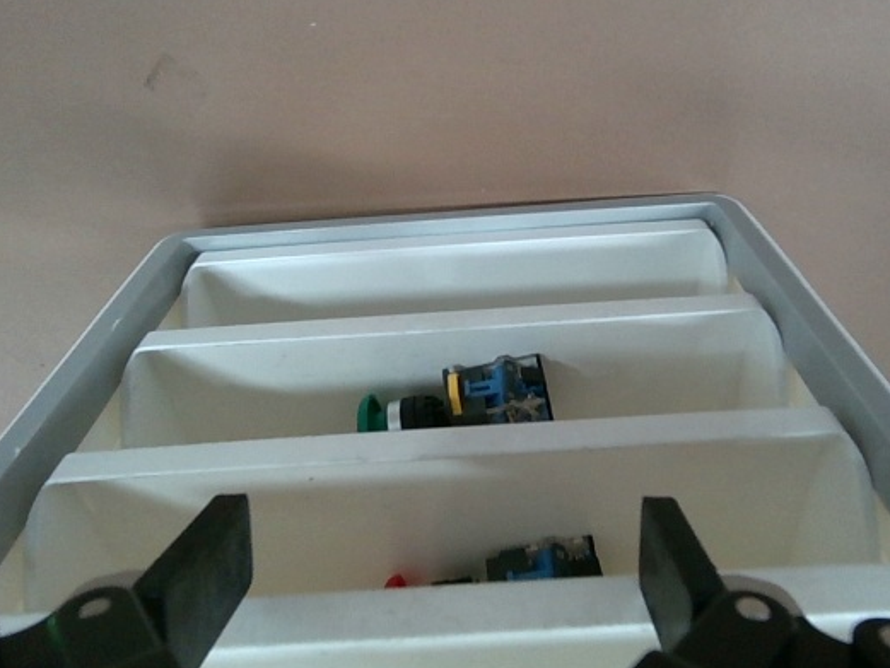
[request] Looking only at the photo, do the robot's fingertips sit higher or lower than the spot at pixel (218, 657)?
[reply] Higher
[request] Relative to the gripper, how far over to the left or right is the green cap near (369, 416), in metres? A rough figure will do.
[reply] left: 0.04
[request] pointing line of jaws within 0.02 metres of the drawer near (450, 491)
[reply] Yes
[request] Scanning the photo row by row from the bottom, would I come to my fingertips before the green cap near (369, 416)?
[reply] Yes
